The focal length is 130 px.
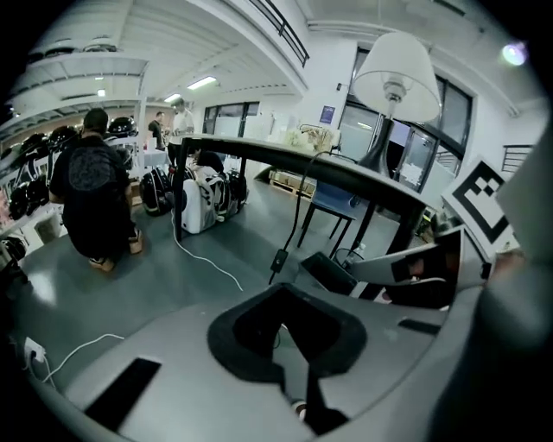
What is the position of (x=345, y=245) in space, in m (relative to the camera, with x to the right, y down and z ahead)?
(0.720, 0.281, 1.322)

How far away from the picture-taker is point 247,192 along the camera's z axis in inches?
58.02

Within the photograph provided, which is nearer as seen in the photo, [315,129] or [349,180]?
[349,180]

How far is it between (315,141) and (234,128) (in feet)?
9.33

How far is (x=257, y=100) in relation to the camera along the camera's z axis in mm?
3119

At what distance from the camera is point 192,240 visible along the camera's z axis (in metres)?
0.89

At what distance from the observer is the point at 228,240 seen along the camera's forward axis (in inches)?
39.08

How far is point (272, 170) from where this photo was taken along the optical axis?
2.52 m

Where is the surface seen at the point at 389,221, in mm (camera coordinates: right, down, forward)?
(2725, 38, 2674)

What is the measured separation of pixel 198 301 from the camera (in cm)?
54.4

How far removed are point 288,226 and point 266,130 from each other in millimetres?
2780

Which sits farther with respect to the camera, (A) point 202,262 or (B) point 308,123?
(B) point 308,123

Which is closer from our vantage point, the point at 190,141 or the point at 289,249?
the point at 190,141

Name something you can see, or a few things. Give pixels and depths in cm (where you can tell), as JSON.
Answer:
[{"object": "in-line switch", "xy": [278, 260], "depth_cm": 31.0}, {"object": "person", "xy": [89, 197]}]

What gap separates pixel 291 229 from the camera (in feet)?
4.42

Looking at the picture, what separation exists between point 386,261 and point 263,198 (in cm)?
187.4

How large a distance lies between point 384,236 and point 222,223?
7.760 ft

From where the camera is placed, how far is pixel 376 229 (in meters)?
2.00
